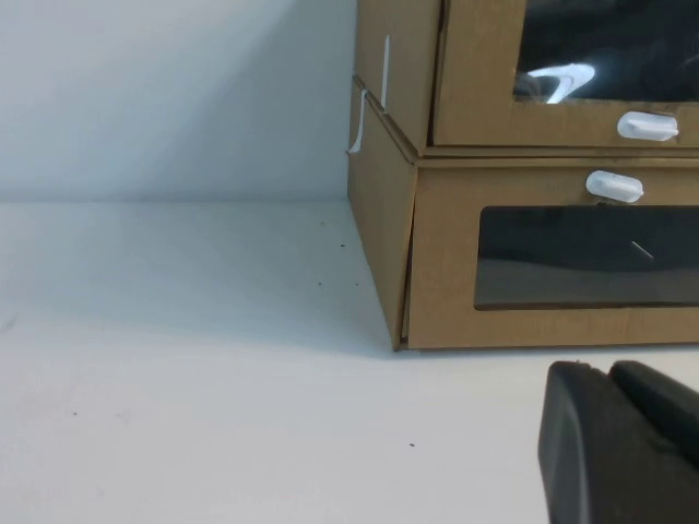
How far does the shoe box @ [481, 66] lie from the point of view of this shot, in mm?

371 mm.

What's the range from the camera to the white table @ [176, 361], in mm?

445 mm.

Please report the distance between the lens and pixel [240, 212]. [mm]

698 mm.

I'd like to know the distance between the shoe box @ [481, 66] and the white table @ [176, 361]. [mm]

268 mm.

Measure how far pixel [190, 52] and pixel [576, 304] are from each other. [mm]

444 mm.

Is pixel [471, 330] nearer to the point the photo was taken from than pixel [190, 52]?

Yes.

